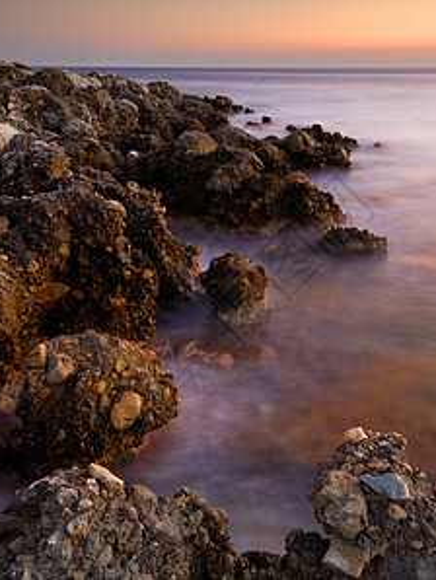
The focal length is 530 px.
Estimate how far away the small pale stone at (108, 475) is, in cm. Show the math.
Endpoints: (88, 465), (123, 489)
Real size ≈ 17.1 cm
Size in pixels = √((123 - 88)² + (489 - 465)²) = 42 px
Depth = focal length × real size / size in pixels = 530 × 17.1 / 42 = 215.8 cm
